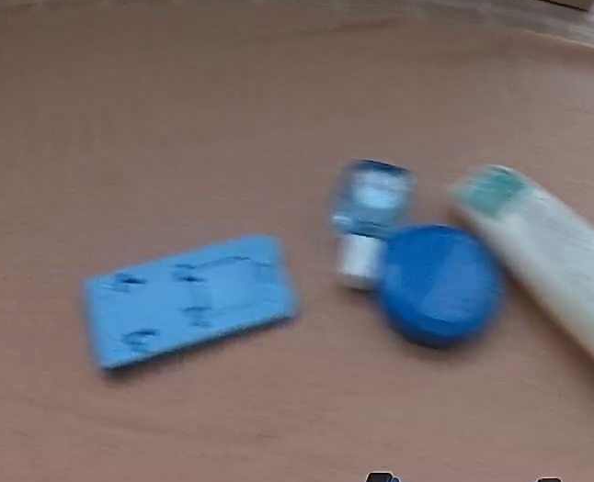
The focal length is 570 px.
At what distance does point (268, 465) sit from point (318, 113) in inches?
7.30

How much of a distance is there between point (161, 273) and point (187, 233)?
26 millimetres

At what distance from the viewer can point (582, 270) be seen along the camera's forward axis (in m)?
0.221

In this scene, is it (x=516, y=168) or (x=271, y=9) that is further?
(x=271, y=9)

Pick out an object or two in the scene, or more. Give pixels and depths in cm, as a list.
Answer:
- white tube [591,296]: 21.5 cm
- light-blue card [191,314]: 23.8 cm
- deep-blue round tin [441,286]: 23.8 cm

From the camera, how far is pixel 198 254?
25.4 centimetres

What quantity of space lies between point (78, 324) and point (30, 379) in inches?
1.31

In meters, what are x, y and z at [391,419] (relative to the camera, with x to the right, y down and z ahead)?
(0.036, 0.071, 0.216)

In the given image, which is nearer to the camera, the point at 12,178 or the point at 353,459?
the point at 353,459

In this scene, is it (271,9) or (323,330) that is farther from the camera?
(271,9)

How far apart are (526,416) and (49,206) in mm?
252

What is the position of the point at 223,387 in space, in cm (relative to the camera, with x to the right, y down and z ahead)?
(-3.2, 5.9, 22.7)

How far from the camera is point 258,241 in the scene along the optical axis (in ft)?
0.848

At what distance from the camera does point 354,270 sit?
244 mm

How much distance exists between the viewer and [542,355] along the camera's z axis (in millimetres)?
231

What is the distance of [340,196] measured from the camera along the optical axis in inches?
10.83

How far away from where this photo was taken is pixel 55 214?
27.4cm

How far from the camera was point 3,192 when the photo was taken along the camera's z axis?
281 mm
